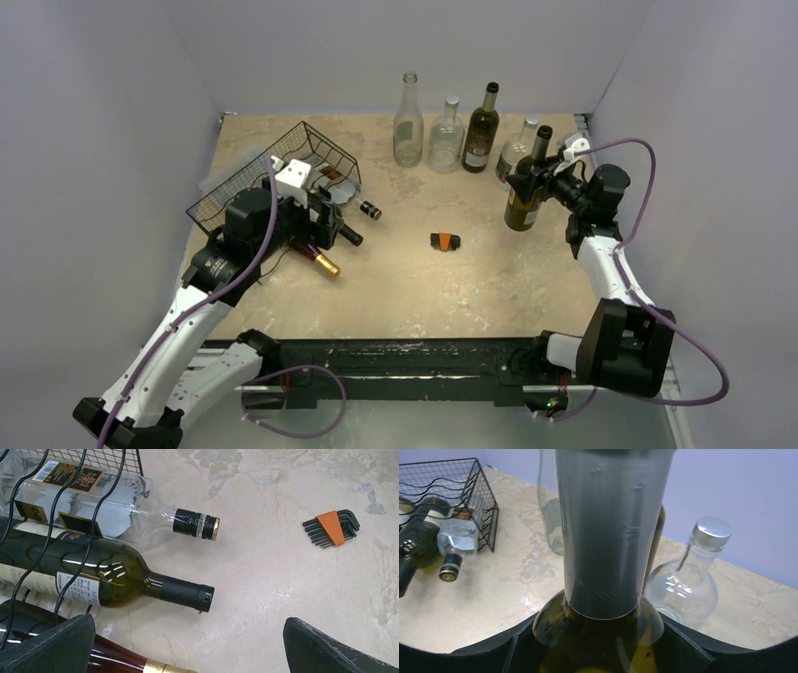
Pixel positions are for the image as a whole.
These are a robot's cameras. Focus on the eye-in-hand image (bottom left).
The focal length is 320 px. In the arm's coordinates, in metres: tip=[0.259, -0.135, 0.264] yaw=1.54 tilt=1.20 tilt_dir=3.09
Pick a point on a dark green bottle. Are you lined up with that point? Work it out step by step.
Dark green bottle: pixel (108, 572)
Spot straight below the gripper: (182, 664)
Error right in the image: about -0.080 m
Error up in the image: about 0.085 m
Image right, in the arm's axes = (cos(yaw), sin(yaw)) = (cos(1.54), sin(1.54)) = (0.031, 1.000)
Image up, in the arm's axes = (-sin(yaw), cos(yaw)) = (-1.000, 0.031)
Move = error right * image right + error up * image up = -0.080 * (0.031, 1.000) + 0.085 * (-1.000, 0.031) = (-0.087, -0.077) m
New position = tip + move = (0.259, -0.135) + (-0.087, -0.077) = (0.172, -0.212) m
Distance to move = sqrt((-0.087)^2 + (-0.077)^2) = 0.116 m
Lined up (within 0.02 m)? 0.116 >= 0.02, so no
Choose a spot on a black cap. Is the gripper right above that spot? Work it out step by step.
Black cap: pixel (186, 522)
Spot straight below the gripper: (182, 664)
Error right in the image: about -0.001 m
Error up in the image: about 0.153 m
Image right, in the arm's axes = (cos(yaw), sin(yaw)) = (cos(1.54), sin(1.54)) = (0.031, 1.000)
Image up, in the arm's axes = (-sin(yaw), cos(yaw)) = (-1.000, 0.031)
Move = error right * image right + error up * image up = -0.001 * (0.031, 1.000) + 0.153 * (-1.000, 0.031) = (-0.153, 0.004) m
New position = tip + move = (0.259, -0.135) + (-0.153, 0.004) = (0.106, -0.131) m
Distance to move = sqrt((-0.153)^2 + 0.004^2) = 0.153 m
Lined up (within 0.02 m)? 0.153 >= 0.02, so no
